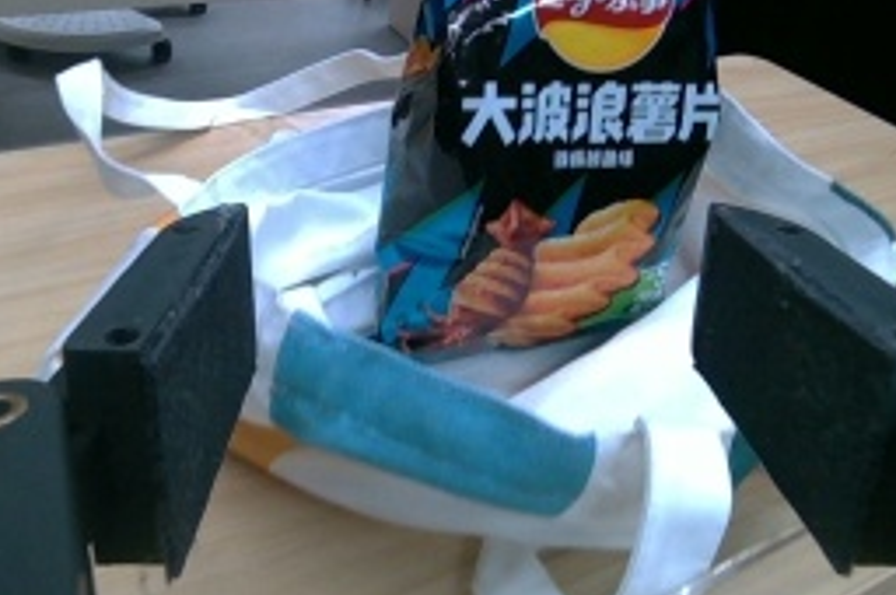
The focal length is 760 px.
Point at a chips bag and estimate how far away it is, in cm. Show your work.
Location: (558, 103)
Edge pixels: (397, 106), (712, 126)
Apparent size = sqrt((712 - 397)**2 + (126 - 106)**2) = 316 px
Actual size ~ 12.5 cm
Depth = focal length * actual size / apparent size = 760 * 12.5 / 316 = 30.1 cm
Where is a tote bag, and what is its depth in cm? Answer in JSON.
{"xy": [551, 449], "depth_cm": 20.4}
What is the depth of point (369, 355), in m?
0.21
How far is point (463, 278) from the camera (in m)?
0.29
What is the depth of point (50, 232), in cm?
40.1
